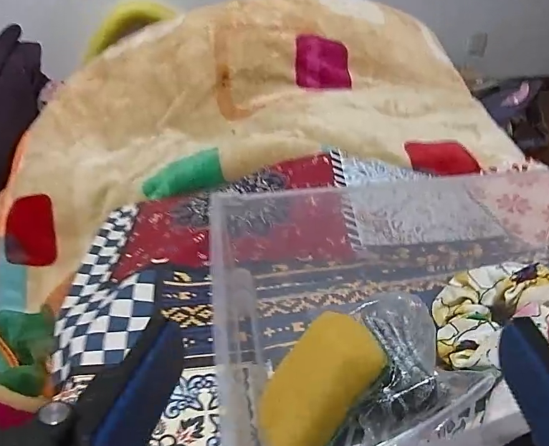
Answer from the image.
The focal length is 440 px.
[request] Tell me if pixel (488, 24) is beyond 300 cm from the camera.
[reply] no
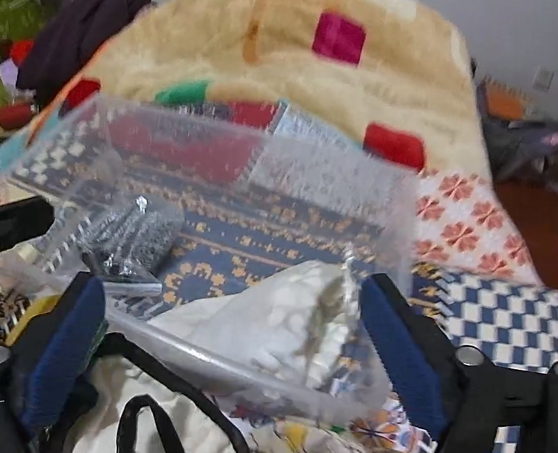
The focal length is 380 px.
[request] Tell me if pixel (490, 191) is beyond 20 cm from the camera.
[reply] yes
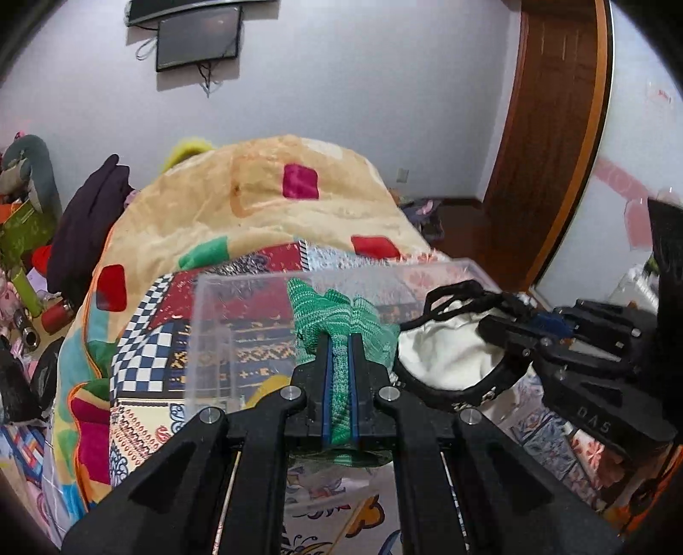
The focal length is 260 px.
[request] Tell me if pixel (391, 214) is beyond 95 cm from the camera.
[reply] no
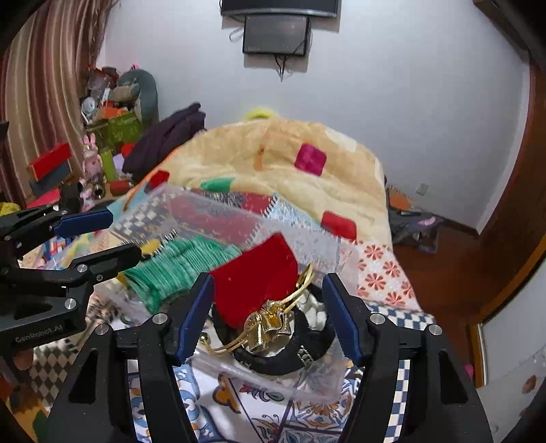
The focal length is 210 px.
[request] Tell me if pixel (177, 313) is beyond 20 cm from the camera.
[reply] no
